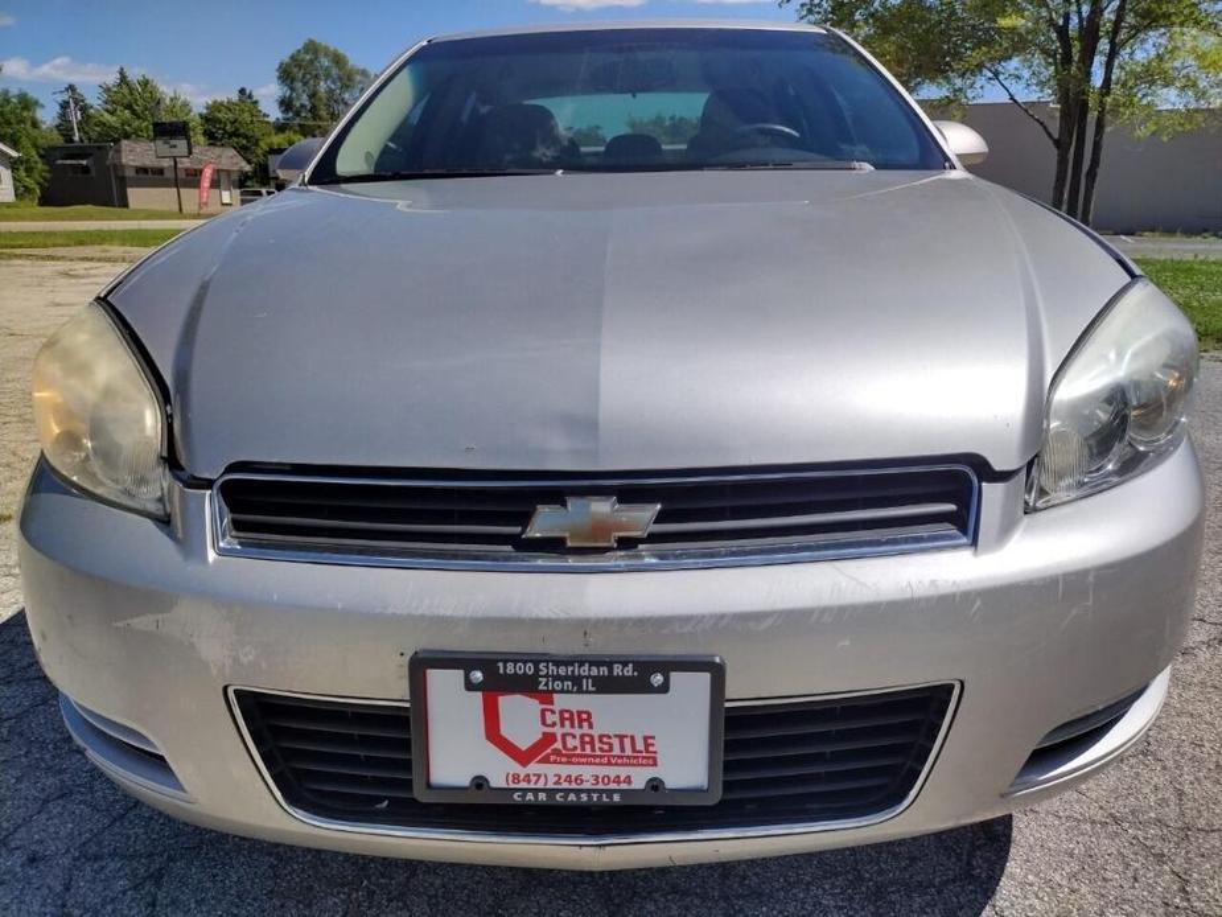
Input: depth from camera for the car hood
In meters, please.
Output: 1.85
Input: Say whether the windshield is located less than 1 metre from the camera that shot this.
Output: No.
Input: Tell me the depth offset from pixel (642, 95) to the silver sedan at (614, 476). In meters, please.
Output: -1.27
